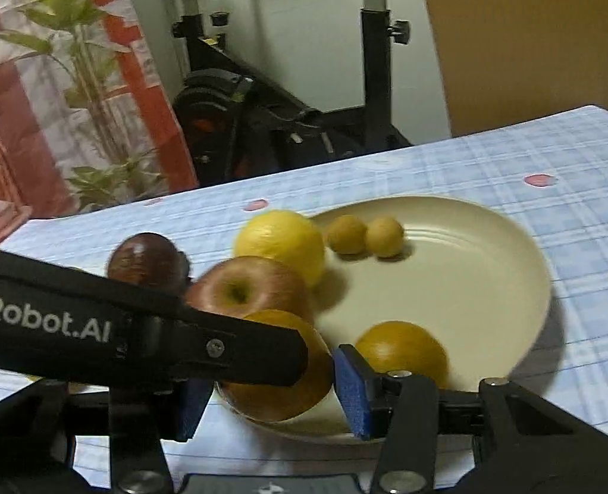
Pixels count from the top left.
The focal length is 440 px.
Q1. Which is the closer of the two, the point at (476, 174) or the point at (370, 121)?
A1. the point at (476, 174)

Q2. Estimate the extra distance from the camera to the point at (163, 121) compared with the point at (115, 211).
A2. 63.6 cm

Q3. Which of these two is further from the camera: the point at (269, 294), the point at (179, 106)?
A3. the point at (179, 106)

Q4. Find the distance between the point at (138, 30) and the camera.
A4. 108.6 cm

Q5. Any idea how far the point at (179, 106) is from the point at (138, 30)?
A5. 29.6 cm

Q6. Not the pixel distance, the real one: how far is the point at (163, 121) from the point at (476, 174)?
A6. 102.1 cm

